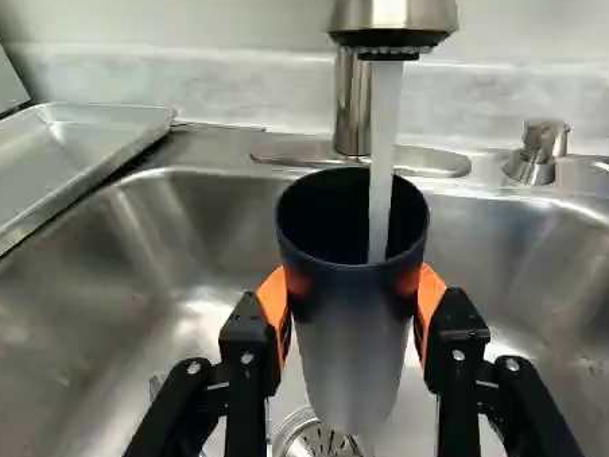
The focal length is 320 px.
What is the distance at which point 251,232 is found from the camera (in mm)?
416

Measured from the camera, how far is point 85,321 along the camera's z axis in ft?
1.190

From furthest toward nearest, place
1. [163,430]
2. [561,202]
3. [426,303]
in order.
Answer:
1. [561,202]
2. [426,303]
3. [163,430]

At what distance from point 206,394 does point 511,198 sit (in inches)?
12.63

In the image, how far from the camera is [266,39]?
0.425 m

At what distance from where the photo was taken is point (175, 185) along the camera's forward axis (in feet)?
1.331

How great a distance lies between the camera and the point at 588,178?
0.312 m

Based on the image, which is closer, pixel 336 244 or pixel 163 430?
pixel 163 430

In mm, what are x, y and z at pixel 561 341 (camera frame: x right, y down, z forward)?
(281, 126, 320)

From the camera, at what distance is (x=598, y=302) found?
0.896 ft

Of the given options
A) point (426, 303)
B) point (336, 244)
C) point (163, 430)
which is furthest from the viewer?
point (336, 244)

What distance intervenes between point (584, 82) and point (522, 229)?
0.642 ft

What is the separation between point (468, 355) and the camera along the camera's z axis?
0.389 ft

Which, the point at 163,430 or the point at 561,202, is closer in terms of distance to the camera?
the point at 163,430

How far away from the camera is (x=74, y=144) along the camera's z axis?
0.461 m

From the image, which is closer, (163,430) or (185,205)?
(163,430)

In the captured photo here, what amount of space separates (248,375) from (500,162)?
361 mm

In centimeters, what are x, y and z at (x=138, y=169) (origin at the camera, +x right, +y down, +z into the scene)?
(-18.9, -6.9, 39.9)

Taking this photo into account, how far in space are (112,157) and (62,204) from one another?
0.072m

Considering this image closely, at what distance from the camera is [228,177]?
1.263ft

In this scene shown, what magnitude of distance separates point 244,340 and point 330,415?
0.331 ft

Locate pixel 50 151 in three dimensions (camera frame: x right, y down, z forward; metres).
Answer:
(-0.321, -0.099, 0.452)

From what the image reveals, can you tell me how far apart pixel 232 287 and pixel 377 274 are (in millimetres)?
378
